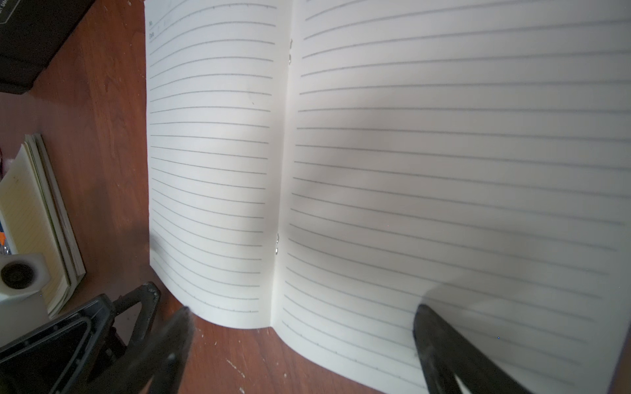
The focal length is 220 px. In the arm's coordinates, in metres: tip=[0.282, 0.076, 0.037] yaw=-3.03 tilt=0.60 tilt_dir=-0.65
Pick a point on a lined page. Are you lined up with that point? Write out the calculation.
Lined page: pixel (218, 45)
Going straight down, the gripper lands at: (329, 290)
Gap right in the image ≈ -0.065 m
Gap up in the image ≈ 0.129 m
Image right, in the arm's axes = (cos(yaw), sin(yaw)) = (cos(-3.03), sin(-3.03)) = (-0.994, -0.111)
Image up, in the arm's axes = (-sin(yaw), cos(yaw)) = (0.111, -0.994)
Move = gap right × image right + gap up × image up = -0.065 × (-0.994, -0.111) + 0.129 × (0.111, -0.994) = (0.079, -0.121) m
Target = tip + move = (0.282, 0.076) + (0.079, -0.121) = (0.361, -0.045) m
Distance to move = √(0.079² + (-0.121)²) = 0.145 m
Lined up (within 0.02 m)? 0.145 ≥ 0.02, so no
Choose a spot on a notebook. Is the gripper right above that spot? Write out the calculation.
Notebook: pixel (388, 158)
Going straight down, the gripper lands at: (329, 290)
Gap right in the image ≈ 0.029 m
Gap up in the image ≈ 0.065 m
Image right, in the arm's axes = (cos(yaw), sin(yaw)) = (cos(-3.03), sin(-3.03)) = (-0.994, -0.111)
Image up, in the arm's axes = (-sin(yaw), cos(yaw)) = (0.111, -0.994)
Move = gap right × image right + gap up × image up = 0.029 × (-0.994, -0.111) + 0.065 × (0.111, -0.994) = (-0.022, -0.068) m
Target = tip + move = (0.282, 0.076) + (-0.022, -0.068) = (0.260, 0.008) m
Distance to move = √((-0.022)² + (-0.068)²) = 0.071 m
Lined up (within 0.02 m)? 0.071 ≥ 0.02, so no
